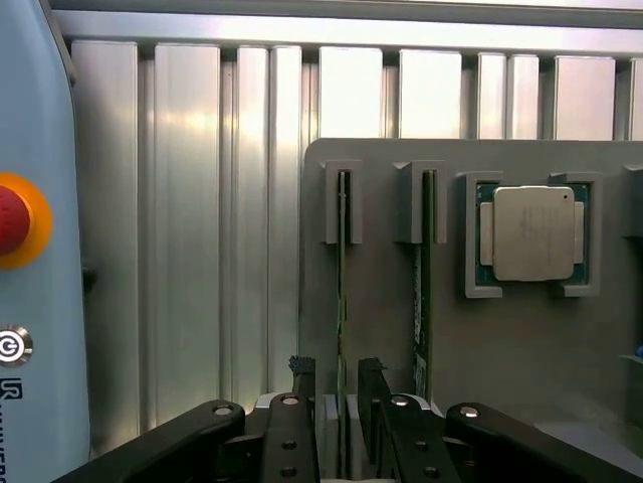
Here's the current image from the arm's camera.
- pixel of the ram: (342, 283)
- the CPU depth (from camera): 18 cm.
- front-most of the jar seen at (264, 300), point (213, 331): No jar in this image.
